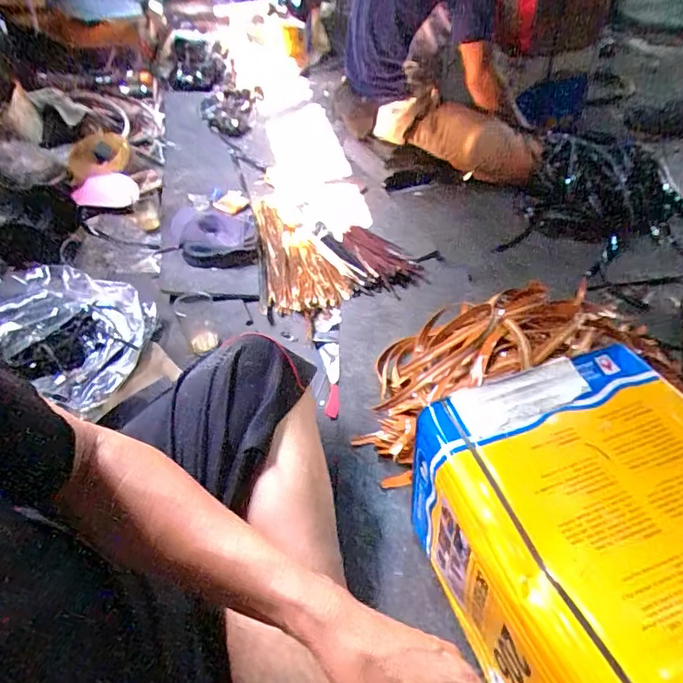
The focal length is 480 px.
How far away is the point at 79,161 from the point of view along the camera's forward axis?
1346mm

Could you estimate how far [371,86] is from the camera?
2.122m

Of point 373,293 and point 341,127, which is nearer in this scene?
point 373,293

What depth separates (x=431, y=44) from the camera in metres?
1.280

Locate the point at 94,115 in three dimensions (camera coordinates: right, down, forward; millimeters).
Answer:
(-806, -738, 1580)

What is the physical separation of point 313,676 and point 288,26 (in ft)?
7.583

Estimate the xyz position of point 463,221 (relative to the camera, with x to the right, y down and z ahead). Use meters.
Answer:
(0.300, -0.296, 1.194)

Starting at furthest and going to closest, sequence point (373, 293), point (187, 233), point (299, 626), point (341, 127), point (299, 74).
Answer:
point (299, 74) → point (341, 127) → point (187, 233) → point (373, 293) → point (299, 626)

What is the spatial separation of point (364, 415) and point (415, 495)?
0.739 feet

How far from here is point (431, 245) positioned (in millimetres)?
1181

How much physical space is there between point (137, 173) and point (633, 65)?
169.3cm

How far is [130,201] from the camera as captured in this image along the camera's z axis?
4.036 feet

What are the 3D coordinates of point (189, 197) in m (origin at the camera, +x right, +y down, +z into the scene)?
(-0.414, -0.393, 1.322)

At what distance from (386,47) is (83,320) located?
1470mm

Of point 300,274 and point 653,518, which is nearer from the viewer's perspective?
point 653,518

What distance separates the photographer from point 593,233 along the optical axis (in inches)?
42.72

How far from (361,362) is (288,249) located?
42.9 cm

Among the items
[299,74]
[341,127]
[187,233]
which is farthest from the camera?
[299,74]

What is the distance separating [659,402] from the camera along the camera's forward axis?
1.421ft

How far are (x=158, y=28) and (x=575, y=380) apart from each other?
2534 millimetres

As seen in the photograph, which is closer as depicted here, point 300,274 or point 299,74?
point 300,274

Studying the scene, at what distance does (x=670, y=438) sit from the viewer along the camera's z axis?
41.1cm

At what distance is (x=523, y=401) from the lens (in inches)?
17.56
